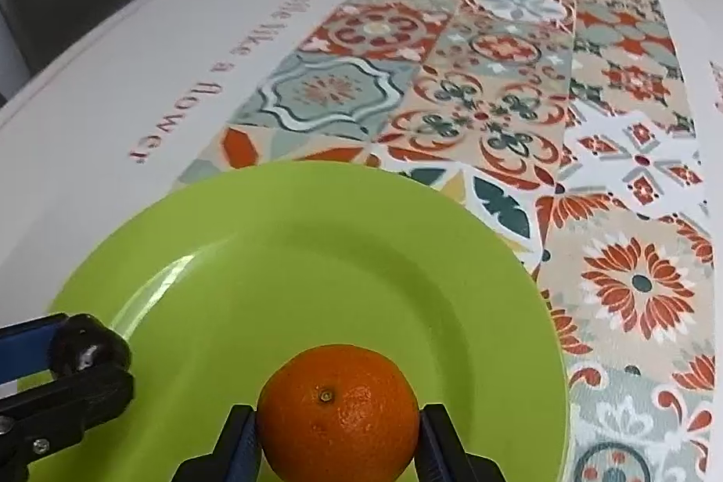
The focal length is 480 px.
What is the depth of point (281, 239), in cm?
21.4
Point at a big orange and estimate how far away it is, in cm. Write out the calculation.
Pixel: (336, 417)
Edge pixels: (257, 423), (418, 423)
Size in the image = 418 - 257 = 161 px
Physical size ≈ 3.8 cm
Depth = focal length · physical size / size in the image = 480 · 3.8 / 161 = 11.3 cm
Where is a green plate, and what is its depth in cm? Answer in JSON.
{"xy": [249, 268], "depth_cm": 21.1}
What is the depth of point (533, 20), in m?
0.326
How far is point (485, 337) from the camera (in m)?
0.168
